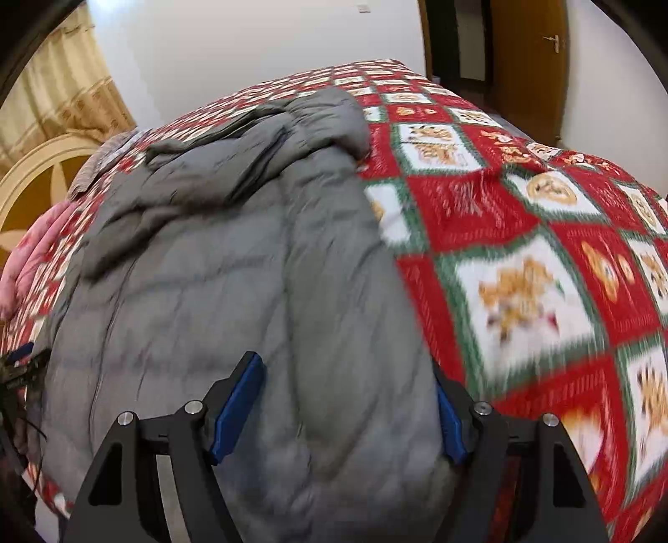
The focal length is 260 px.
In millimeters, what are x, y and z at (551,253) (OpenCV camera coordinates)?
(136, -21, 120)

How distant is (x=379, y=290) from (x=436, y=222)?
0.08 m

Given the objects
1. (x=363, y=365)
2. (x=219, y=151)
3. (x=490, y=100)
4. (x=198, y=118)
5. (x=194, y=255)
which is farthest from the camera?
(x=490, y=100)

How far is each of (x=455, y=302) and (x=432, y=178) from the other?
12.2 cm

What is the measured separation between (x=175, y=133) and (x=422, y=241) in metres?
0.97

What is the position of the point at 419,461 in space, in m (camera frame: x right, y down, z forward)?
(0.029, 0.060, 0.071)

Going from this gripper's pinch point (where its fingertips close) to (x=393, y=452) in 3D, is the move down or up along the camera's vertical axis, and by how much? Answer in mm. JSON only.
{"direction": "down", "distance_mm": 21}

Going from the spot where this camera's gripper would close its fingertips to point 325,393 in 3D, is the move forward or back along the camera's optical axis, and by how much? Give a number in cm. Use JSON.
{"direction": "back", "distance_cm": 3.2}

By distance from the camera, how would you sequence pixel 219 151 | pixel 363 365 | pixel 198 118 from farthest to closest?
pixel 198 118 → pixel 219 151 → pixel 363 365

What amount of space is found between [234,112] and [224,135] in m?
0.37

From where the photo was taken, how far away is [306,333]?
0.12 m

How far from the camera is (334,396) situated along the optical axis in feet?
0.31

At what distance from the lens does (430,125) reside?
277mm

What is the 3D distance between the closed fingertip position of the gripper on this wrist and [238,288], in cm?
7.1

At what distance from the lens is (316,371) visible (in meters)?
0.10

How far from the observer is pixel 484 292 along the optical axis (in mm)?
130

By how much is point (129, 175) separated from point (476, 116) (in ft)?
1.99

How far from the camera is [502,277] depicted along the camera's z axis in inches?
5.11

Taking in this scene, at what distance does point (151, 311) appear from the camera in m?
0.15

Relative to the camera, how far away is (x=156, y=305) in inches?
6.13

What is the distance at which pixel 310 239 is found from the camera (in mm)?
149

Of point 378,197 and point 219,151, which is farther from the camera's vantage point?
point 219,151

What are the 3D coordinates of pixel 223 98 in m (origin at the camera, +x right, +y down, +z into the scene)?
(-0.575, -0.956, 0.951)

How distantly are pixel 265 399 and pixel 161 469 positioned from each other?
8.1 cm

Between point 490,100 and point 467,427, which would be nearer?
point 467,427

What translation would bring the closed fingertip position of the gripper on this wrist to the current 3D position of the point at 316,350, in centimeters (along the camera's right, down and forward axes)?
(-1.0, -0.9, -2.0)

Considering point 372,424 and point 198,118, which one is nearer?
point 372,424
